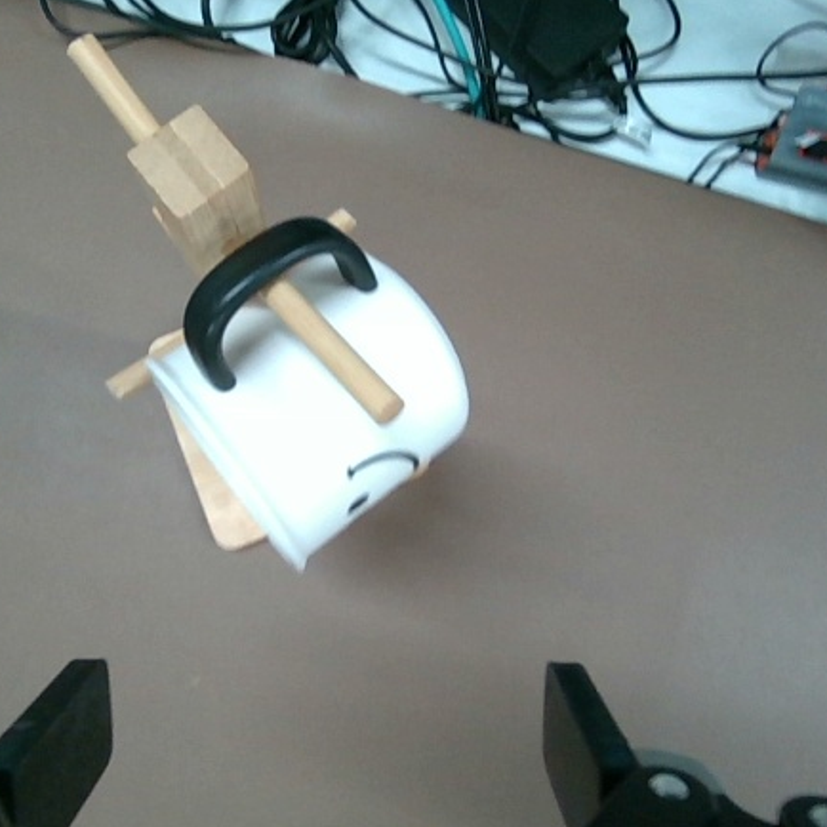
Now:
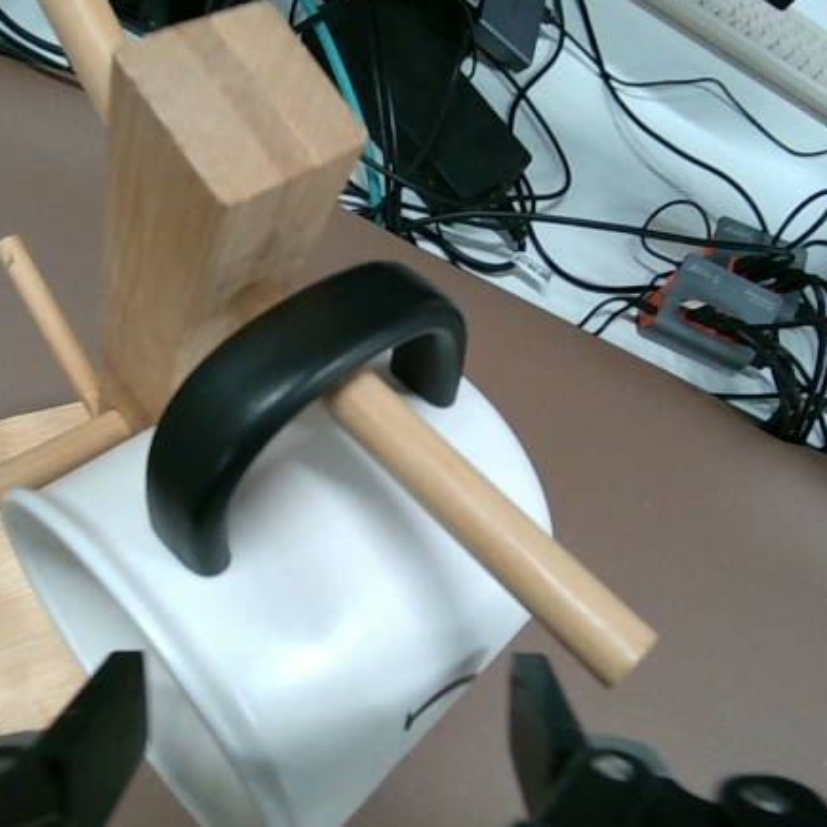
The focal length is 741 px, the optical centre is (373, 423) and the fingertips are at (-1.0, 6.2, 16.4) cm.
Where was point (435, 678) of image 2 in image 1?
[368, 450]
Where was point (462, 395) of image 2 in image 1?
[381, 282]
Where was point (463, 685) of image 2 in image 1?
[399, 460]
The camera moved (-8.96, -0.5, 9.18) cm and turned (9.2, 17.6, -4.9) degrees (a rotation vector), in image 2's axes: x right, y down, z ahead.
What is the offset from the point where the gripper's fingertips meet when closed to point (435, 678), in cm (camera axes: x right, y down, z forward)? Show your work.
Match in image 1: (368, 450)
Lens distortion: small
With the camera's turn undone = (368, 450) rotated by (-9.2, -17.6, 4.9) degrees = (122, 565)
Parallax in x = 122 - 435 = -313 px
Pixels from centre = 122 - 373 = -251 px
Depth = (focal length * move right - pixels from centre * move ahead) / parallax = (741 * (-8.96) - (-251) * 9.18) / (-313) = (-6639.36 - (-2304.18)) / (-313) = -4335.18 / (-313) = 13.9 cm
Right of the camera = (x - centre x) * depth / focal length = (435 - 373) * 13.9 / 741 = 1.2 cm
Down from the camera = (y - centre y) * depth / focal length = (678 - 423) * 13.9 / 741 = 4.8 cm
From the fingertips = (right, down, depth) - fingertips = (1.2, 4.8, 13.9) - (-1.0, 6.2, 16.4) = (2.2, -1.4, -2.5) cm
Between the fingers? maybe
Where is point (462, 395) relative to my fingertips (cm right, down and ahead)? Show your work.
Match in image 1: (381, 282)
Lens distortion: small
With the camera's turn undone = (381, 282) rotated by (-9.2, -17.6, 4.9) degrees = (156, 391)
Parallax in x = 156 - 462 = -306 px
Pixels from centre = 156 - 373 = -217 px
Depth = (focal length * move right - pixels from centre * move ahead) / parallax = (741 * (-8.96) - (-217) * 9.18) / (-306) = (-6639.36 - (-1992.06)) / (-306) = -4647.3 / (-306) = 15.2 cm
Right of the camera = (x - centre x) * depth / focal length = (462 - 373) * 15.2 / 741 = 1.8 cm
Down from the camera = (y - centre y) * depth / focal length = (395 - 423) * 15.2 / 741 = -0.6 cm
From the fingertips = (right, down, depth) - fingertips = (1.8, -0.6, 15.2) - (-1.0, 6.2, 16.4) = (2.8, -6.8, -1.2) cm
Between the fingers? no
